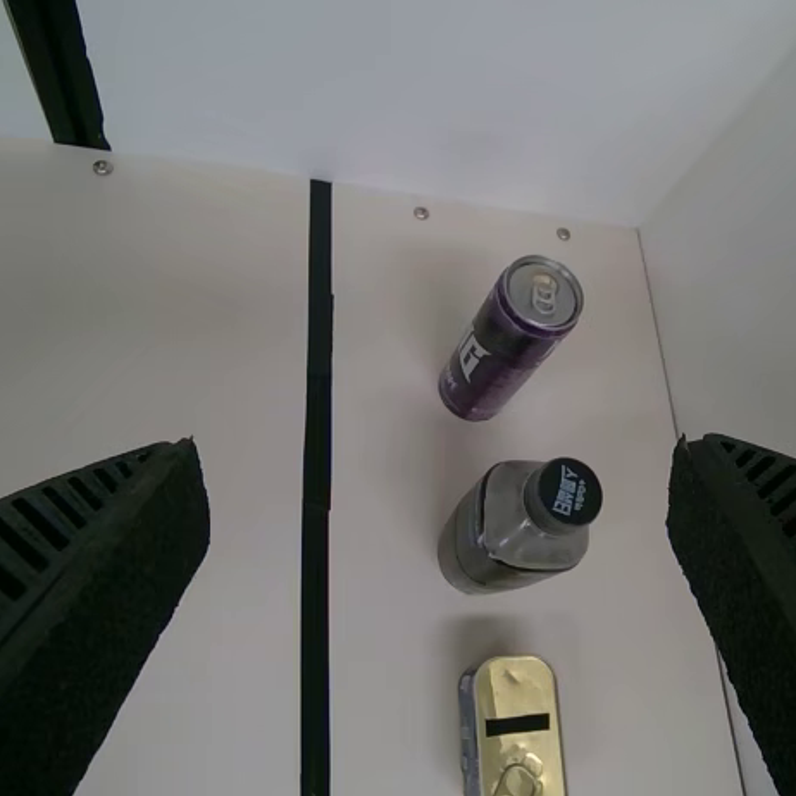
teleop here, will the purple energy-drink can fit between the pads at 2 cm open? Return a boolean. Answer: False
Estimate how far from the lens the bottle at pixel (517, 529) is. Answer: 37.8 cm.
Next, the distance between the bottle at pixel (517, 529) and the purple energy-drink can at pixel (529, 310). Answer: 13.4 cm.
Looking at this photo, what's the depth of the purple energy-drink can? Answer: 41.7 cm.
